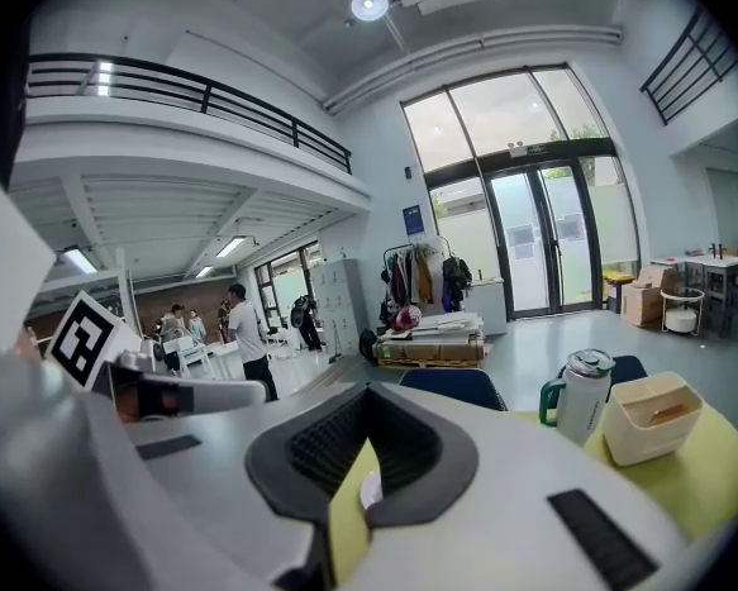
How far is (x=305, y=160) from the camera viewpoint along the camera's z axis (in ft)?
6.565

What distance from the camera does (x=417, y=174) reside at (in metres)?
2.897

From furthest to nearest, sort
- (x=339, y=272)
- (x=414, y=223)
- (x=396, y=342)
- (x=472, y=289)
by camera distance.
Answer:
1. (x=339, y=272)
2. (x=414, y=223)
3. (x=472, y=289)
4. (x=396, y=342)

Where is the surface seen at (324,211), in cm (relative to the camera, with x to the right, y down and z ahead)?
(-92.1, -173.2, 373.3)

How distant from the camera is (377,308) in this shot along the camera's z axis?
3731 millimetres

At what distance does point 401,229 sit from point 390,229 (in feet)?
0.711

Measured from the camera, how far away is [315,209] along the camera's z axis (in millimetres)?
3501

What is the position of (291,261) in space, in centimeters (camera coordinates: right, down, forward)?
(-211.9, -93.6, 501.0)

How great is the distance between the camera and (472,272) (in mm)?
2958

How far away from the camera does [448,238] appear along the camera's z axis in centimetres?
306.9

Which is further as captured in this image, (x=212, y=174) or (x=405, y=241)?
(x=405, y=241)

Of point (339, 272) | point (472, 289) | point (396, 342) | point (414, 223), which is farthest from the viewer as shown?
point (339, 272)

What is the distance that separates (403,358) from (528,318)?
91.21 inches

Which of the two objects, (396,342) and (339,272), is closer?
(396,342)

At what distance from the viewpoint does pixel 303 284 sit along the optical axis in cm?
495.8

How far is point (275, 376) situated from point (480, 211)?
4629 mm

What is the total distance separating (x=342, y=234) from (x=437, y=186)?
2047mm

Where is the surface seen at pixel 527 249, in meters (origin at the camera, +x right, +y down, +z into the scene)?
(2.530, -0.726, 2.504)

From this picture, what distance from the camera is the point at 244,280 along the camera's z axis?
5496 mm

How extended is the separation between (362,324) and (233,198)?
3.024 m

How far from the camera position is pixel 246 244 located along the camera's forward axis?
4.213m

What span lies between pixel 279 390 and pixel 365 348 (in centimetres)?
152.8

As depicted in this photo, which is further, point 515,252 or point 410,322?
point 515,252
